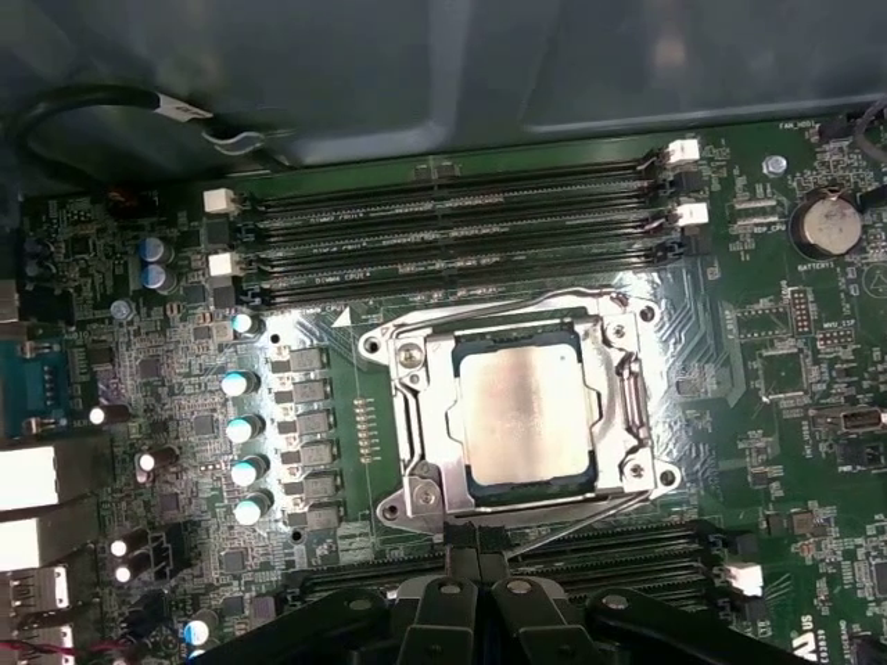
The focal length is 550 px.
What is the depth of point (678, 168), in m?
0.177
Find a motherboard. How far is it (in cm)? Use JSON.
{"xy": [322, 366], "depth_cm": 18.2}
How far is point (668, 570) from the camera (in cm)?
18.4
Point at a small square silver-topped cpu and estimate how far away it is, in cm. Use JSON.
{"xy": [521, 395], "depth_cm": 18.0}
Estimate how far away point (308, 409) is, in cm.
18.5
